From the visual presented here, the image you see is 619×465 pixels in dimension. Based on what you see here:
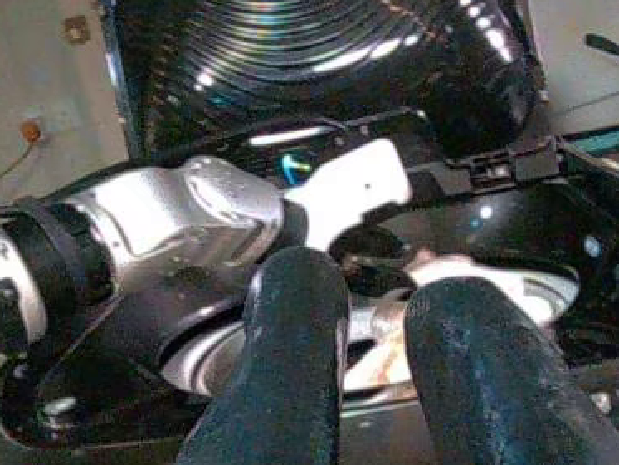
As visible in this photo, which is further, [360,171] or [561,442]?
[360,171]

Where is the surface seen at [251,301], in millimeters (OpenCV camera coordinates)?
(-8, 10, 97)

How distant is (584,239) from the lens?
25.02 inches

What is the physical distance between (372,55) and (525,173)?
212 mm

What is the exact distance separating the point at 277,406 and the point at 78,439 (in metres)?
0.446

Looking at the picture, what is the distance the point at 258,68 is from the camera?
0.762 metres

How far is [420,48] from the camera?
2.411ft

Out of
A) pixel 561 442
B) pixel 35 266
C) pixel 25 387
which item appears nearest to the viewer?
pixel 561 442

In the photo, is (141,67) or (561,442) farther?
(141,67)

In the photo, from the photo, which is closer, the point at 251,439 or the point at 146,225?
the point at 251,439

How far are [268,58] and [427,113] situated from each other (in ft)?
0.617

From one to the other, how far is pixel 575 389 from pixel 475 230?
61.1 centimetres

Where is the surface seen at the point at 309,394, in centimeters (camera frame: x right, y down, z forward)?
(0.0, 1.7, 6.8)

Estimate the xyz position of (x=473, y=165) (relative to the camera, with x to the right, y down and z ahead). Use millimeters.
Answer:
(164, -66, 664)

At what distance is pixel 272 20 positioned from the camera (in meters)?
0.760

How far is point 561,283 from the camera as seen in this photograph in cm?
58.8

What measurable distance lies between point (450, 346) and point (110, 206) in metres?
0.283

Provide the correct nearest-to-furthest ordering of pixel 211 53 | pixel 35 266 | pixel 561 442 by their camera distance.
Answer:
pixel 561 442
pixel 35 266
pixel 211 53

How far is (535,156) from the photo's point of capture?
26.66 inches

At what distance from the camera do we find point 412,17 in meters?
0.735

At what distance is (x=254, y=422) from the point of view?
0.212 ft

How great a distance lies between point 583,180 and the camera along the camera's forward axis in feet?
2.235

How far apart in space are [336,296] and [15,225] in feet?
0.845
